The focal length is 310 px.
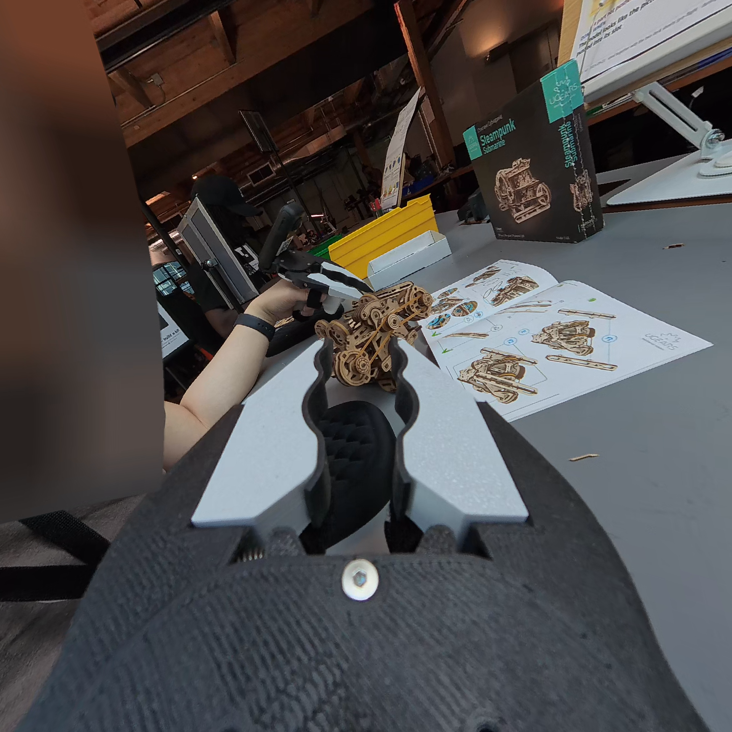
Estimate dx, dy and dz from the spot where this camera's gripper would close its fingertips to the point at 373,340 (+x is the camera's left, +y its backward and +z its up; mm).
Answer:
(-7, -101, 8)

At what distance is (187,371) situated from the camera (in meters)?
1.055

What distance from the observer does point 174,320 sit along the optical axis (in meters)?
1.001

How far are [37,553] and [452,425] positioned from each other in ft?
0.876

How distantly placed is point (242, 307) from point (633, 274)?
1019mm

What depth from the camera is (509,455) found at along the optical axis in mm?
77

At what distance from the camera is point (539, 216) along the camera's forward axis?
401 mm

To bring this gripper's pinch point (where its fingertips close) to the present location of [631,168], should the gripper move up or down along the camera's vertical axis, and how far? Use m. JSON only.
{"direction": "up", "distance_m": 0.310}

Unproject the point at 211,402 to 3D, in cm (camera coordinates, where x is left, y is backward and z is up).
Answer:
(23.3, -46.4, -5.6)

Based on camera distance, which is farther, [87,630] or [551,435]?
[551,435]

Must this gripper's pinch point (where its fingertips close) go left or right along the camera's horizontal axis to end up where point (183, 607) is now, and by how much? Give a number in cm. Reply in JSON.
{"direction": "left", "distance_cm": 2.6}

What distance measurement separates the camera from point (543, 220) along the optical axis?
398mm

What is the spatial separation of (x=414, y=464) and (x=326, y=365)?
0.216 feet

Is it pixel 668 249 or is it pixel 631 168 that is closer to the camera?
pixel 668 249

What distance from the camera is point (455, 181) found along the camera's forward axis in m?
4.142

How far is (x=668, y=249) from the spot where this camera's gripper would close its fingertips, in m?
0.303

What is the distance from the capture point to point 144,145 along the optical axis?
430.0 centimetres

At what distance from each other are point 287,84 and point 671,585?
5968mm

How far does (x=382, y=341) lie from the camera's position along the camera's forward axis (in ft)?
0.850

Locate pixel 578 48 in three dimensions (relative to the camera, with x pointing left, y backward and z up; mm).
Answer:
(-251, -363, 374)

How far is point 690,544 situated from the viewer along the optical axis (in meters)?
0.111

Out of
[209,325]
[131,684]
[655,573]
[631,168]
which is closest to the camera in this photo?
[131,684]

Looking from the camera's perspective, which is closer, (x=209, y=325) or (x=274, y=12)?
(x=209, y=325)

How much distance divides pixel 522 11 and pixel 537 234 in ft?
24.688

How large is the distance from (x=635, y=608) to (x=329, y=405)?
291mm

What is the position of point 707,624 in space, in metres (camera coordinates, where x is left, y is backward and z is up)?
(-0.106, -0.095, -0.080)

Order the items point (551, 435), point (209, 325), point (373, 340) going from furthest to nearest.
point (209, 325), point (373, 340), point (551, 435)
